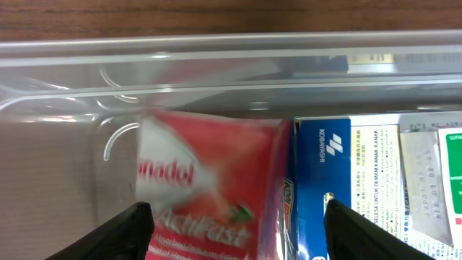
How much should the hand move in the plane normal to the approach direction to point right at the container at (x=79, y=85)?
A. right by 10 cm, up by 3 cm
B. right by 10 cm, down by 3 cm
C. left by 10 cm, down by 3 cm
D. left by 10 cm, up by 3 cm
D.
In camera terms, does the TCP go up or down to point at the packet at (x=212, y=158)?
A. up
B. down
A.
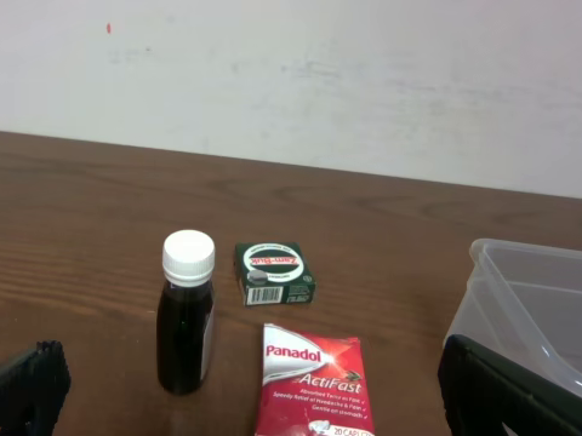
How much should the hand move in the plane normal to the approach direction to point right at the packet at (x=315, y=405)?
A. right by 4 cm, up by 13 cm
B. left by 4 cm, down by 13 cm
C. left by 4 cm, up by 13 cm
D. right by 4 cm, down by 13 cm
D.
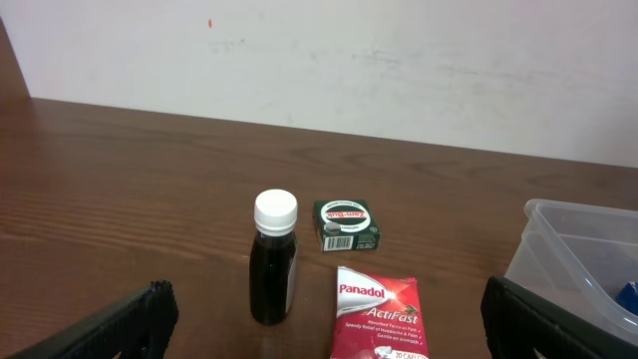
How much should the hand move in the plane normal to the approach direction to point right at the packet at (x=380, y=333)?
A. right by 4 cm, up by 13 cm
B. right by 4 cm, down by 13 cm
C. left by 4 cm, up by 13 cm
D. left by 4 cm, down by 13 cm
B.
